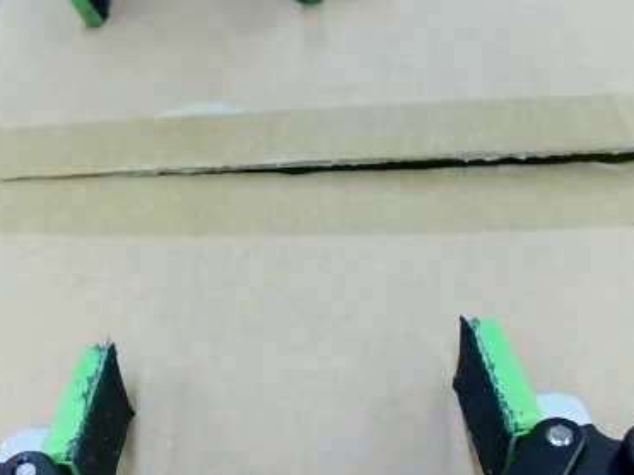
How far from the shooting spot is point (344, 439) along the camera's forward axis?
0.14m

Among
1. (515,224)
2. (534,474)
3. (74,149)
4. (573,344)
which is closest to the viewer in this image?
(534,474)

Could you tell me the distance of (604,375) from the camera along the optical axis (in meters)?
0.14

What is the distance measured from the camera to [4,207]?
0.19 m

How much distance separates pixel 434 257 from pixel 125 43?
0.15 meters

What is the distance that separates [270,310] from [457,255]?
0.05 meters

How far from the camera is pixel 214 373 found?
5.95 inches

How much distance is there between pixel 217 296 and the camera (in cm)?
16.3

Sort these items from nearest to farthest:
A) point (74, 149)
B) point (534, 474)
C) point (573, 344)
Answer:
point (534, 474), point (573, 344), point (74, 149)

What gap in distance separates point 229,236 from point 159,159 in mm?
41

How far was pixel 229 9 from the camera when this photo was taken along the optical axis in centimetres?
23.6

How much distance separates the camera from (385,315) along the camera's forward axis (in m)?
0.16

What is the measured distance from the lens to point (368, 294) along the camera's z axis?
0.16m

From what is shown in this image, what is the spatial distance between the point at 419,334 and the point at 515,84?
3.91 inches

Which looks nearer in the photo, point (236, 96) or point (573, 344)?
point (573, 344)

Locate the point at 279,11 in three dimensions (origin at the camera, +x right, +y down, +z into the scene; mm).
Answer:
(-14, -88, 232)

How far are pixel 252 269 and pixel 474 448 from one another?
0.244 ft

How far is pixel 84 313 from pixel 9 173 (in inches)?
2.75

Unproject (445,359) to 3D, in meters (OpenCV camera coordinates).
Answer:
(0.032, 0.030, 0.150)

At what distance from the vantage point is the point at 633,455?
0.09 metres

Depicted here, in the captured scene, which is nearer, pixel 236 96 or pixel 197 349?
pixel 197 349

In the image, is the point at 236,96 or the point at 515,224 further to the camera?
the point at 236,96

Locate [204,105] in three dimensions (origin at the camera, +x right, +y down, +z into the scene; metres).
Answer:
(-0.038, -0.045, 0.208)
